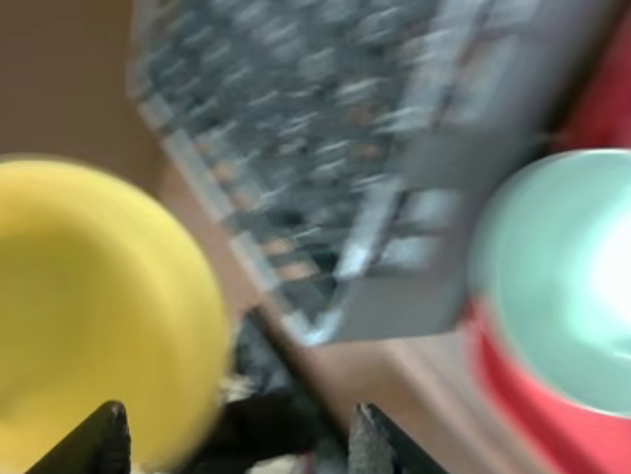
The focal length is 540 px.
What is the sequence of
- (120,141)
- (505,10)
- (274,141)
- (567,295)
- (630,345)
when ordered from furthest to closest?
(120,141) > (274,141) > (567,295) > (630,345) > (505,10)

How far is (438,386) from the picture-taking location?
410 mm

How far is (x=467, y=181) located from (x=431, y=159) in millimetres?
35

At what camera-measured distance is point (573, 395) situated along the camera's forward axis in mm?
278

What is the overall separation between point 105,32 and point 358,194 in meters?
0.510

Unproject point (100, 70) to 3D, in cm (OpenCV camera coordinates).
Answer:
(-31.0, -24.0, 73.5)

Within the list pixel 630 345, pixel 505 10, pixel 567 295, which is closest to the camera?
pixel 505 10

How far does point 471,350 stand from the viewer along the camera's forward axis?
0.384 metres

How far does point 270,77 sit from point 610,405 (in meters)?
0.342

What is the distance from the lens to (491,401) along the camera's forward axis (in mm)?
372

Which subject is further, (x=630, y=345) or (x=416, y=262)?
(x=416, y=262)

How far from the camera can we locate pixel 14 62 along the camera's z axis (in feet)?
2.195

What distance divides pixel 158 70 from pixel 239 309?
1.009 ft

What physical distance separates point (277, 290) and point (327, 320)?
6.5 centimetres

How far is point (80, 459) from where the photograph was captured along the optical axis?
0.067 metres

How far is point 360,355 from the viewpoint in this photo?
48.2 centimetres

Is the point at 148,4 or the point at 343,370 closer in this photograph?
the point at 343,370

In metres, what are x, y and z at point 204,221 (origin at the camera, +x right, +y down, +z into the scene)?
(-0.158, -0.022, 0.749)

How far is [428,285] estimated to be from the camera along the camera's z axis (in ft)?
1.191

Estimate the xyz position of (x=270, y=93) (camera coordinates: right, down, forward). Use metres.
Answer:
(-0.040, -0.126, 0.468)

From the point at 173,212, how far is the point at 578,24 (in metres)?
0.676

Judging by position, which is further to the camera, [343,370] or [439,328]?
[343,370]

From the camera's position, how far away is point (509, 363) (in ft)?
1.180
